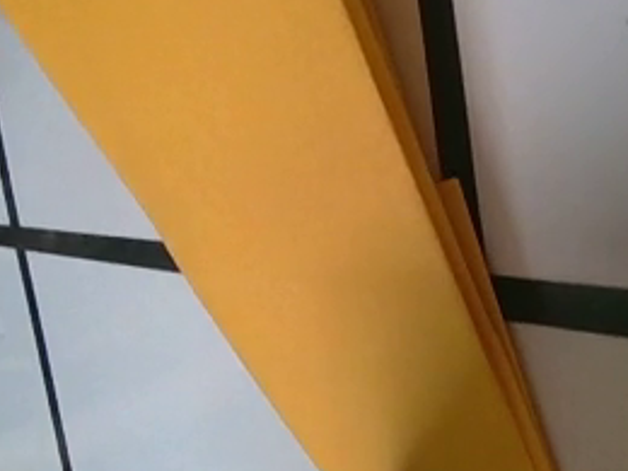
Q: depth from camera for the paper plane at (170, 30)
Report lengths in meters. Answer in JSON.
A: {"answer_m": 0.093}
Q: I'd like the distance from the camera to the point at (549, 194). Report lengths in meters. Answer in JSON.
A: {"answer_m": 0.074}
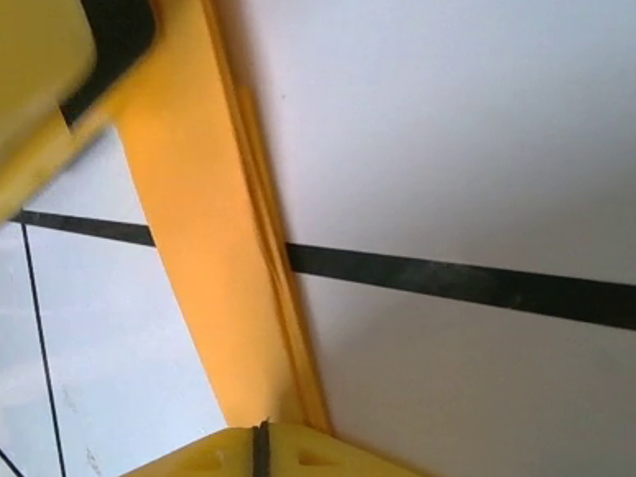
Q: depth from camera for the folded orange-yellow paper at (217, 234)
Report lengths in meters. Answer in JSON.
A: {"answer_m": 0.095}
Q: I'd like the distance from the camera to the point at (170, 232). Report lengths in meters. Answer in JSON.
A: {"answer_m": 0.106}
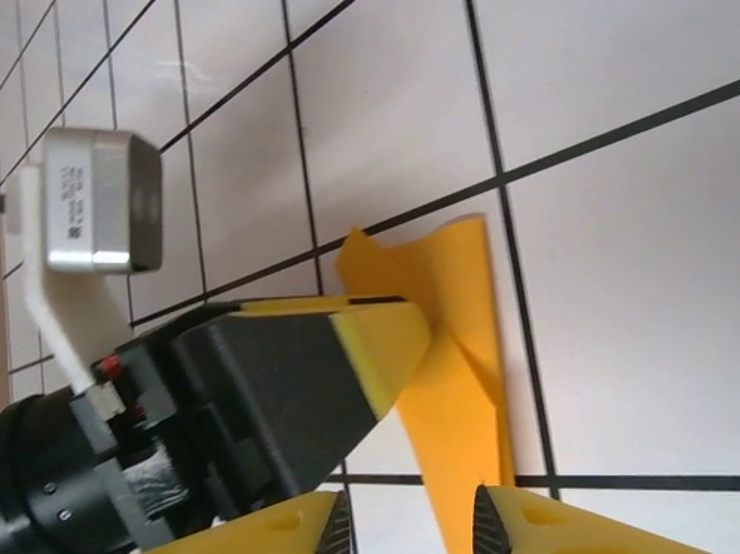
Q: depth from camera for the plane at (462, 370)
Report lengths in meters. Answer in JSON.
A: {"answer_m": 0.203}
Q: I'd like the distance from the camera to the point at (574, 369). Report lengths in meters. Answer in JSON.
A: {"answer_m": 0.177}
